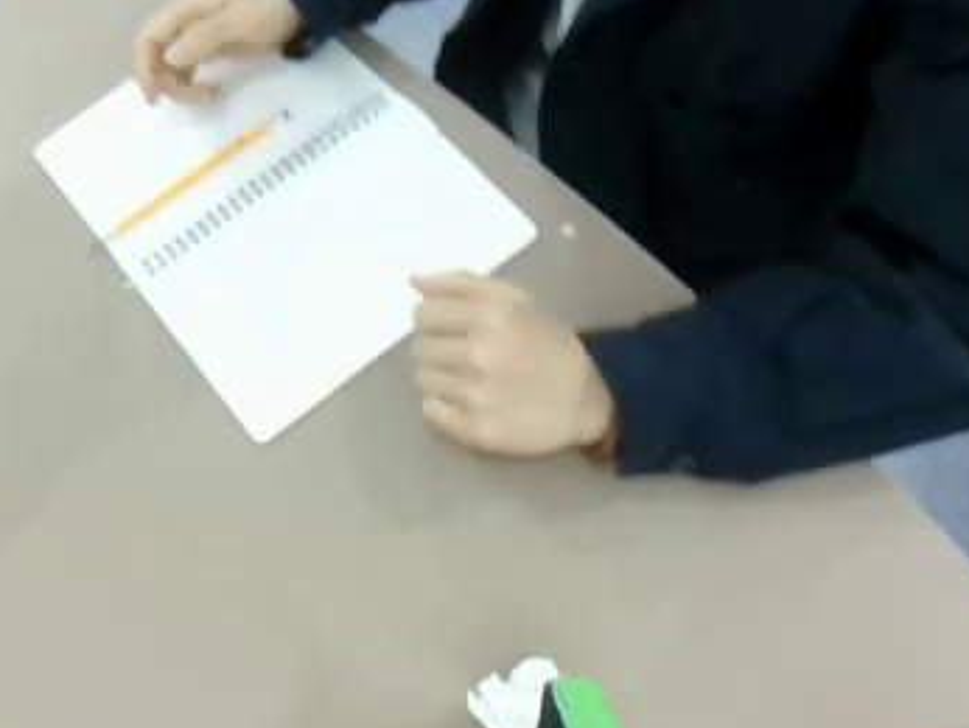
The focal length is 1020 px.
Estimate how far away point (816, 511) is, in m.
0.519
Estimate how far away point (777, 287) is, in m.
0.485
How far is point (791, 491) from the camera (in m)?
0.524
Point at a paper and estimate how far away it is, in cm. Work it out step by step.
Position in the image: (273, 214)
Edges: (147, 298), (405, 101)
Apparent size = √((405 − 147)² + (298 − 101)²) = 325 px
Actual size ≈ 20.8 cm
Depth = focal length × actual size / apparent size = 1020 × 20.8 / 325 = 65.3 cm
